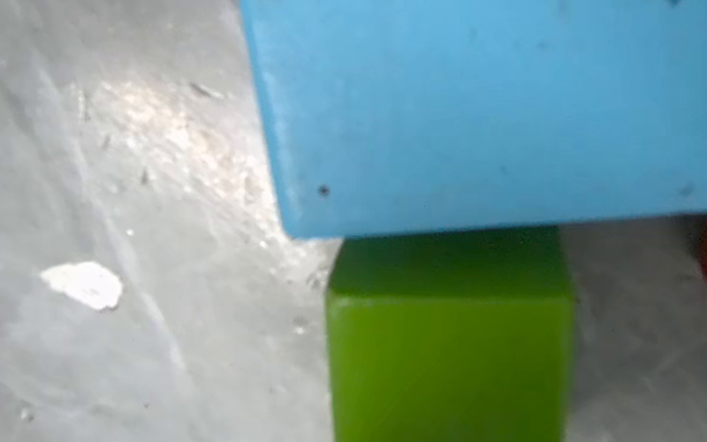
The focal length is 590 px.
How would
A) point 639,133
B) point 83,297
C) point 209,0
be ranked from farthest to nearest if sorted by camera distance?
1. point 83,297
2. point 209,0
3. point 639,133

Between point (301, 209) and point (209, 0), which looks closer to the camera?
point (301, 209)

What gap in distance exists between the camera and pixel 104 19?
88 millimetres

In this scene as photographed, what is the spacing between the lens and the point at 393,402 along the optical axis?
72 mm

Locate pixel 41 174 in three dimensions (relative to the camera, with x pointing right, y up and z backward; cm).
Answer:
(-4.8, 0.7, -9.9)

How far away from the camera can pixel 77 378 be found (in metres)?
0.114

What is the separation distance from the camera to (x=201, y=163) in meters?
0.095

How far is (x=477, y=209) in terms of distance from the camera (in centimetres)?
6.1

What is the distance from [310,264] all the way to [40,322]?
0.049 metres

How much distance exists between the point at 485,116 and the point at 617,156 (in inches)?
0.54

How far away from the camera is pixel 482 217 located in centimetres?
6.1

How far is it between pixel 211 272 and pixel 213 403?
25 mm

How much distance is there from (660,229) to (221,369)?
3.02 inches

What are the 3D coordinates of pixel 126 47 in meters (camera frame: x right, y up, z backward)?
(-0.032, 0.024, -0.089)

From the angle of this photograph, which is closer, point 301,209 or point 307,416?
point 301,209

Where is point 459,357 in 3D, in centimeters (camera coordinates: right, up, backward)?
(1.3, -1.5, -6.9)

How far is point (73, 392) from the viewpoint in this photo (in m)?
0.115

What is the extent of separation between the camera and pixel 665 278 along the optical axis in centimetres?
9.1

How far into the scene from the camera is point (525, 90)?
0.184 ft

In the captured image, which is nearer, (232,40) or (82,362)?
(232,40)

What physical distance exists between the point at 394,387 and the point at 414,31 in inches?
1.52

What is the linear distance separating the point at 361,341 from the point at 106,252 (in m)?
0.053

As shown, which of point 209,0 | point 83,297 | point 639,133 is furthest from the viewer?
point 83,297
